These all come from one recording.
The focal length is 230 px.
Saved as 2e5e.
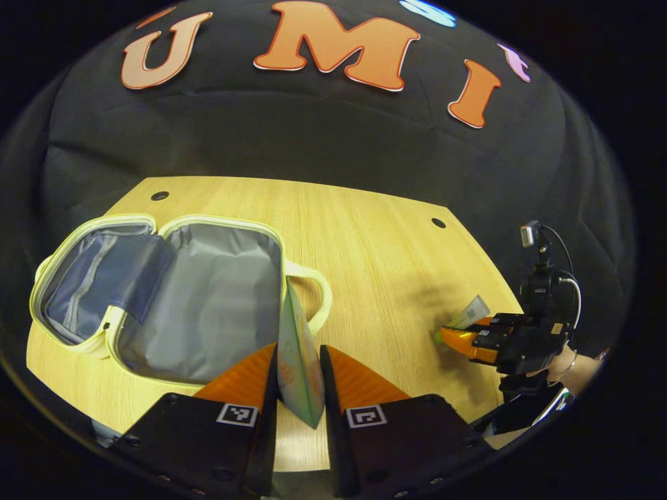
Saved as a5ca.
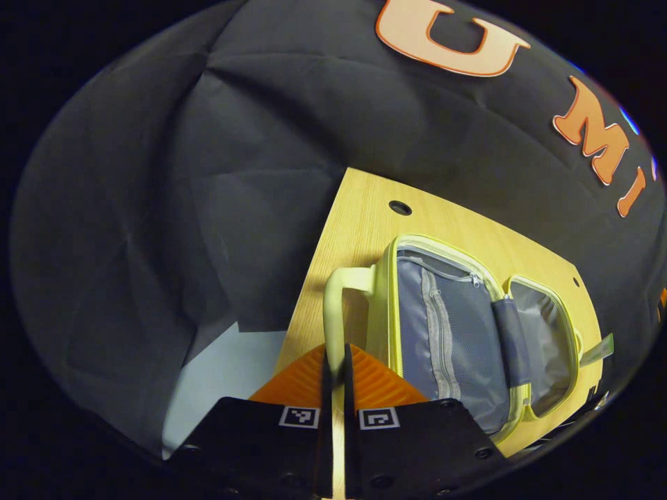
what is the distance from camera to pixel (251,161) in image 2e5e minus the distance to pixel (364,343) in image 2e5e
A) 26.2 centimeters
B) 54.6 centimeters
A
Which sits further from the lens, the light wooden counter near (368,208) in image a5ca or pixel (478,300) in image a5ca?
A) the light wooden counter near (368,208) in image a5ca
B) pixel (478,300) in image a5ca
A
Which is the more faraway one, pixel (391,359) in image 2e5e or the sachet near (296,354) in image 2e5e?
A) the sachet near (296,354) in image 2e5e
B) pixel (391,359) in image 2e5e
B
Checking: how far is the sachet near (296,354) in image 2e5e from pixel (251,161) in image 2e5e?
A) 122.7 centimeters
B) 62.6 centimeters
B
